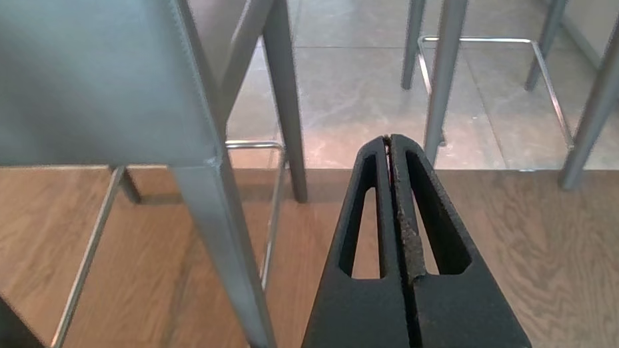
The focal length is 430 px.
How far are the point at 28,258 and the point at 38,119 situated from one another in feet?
2.640

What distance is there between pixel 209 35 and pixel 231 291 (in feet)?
0.934

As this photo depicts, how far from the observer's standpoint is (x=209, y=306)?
0.877m

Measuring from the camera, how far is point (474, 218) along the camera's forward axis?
978 millimetres

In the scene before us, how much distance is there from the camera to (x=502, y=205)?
99.4 cm

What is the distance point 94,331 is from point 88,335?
0.038 feet

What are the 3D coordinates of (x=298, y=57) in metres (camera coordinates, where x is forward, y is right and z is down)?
(1.515, -0.036, -0.411)

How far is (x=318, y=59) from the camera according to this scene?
4.916ft

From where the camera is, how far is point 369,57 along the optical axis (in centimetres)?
148.8

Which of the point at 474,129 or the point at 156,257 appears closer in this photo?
the point at 156,257

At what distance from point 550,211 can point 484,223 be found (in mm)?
170

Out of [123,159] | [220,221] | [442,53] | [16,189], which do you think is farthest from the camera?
[16,189]

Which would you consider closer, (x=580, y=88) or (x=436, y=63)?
(x=436, y=63)

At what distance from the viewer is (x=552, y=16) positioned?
113.3cm

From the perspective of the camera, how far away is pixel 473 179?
3.474 feet

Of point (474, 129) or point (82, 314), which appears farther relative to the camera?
point (474, 129)

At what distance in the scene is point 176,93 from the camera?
300 mm

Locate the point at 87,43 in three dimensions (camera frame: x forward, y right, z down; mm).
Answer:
(272, -134, -80)

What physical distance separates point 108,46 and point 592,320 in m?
0.923

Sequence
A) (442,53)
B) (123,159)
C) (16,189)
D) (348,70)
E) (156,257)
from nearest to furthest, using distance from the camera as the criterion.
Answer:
(123,159) → (442,53) → (156,257) → (16,189) → (348,70)

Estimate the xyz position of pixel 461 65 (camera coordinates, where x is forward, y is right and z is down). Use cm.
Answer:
(143.0, 52.9, -37.6)

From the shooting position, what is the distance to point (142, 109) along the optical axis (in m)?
0.309

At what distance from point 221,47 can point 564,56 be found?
4.806ft
